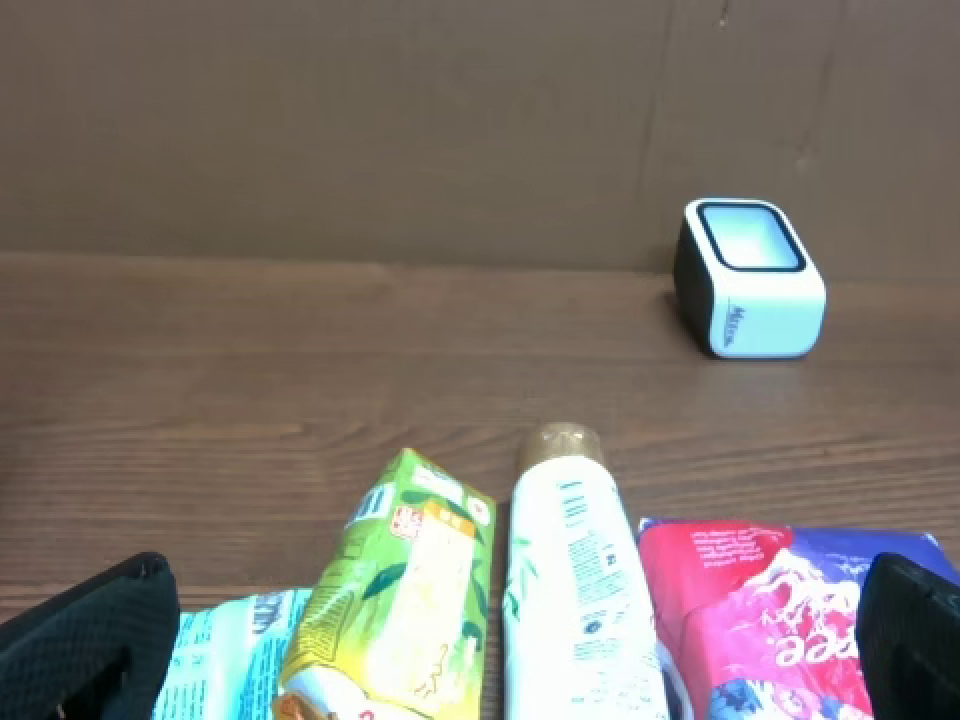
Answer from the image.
Question: Suppose a sound pulse were emitted from the camera. Which would it hit later, the teal packet located at (227, 651) or the scanner located at (749, 277)?
Answer: the scanner

Question: By the rule that equal-sized things look smaller with distance, which of two equal-sized objects at these positions would seem smallest, the scanner located at (749, 277) or the teal packet located at (227, 651)?
Answer: the scanner

Question: If the arm is centered on the scanner located at (749, 277) and needs to be centered on the teal packet located at (227, 651), does it move right or left in the camera view?
Answer: left

Question: To make the teal packet located at (227, 651)'s bounding box enclose the scanner located at (749, 277) as well, do you extend it on the right or left side?
Answer: right

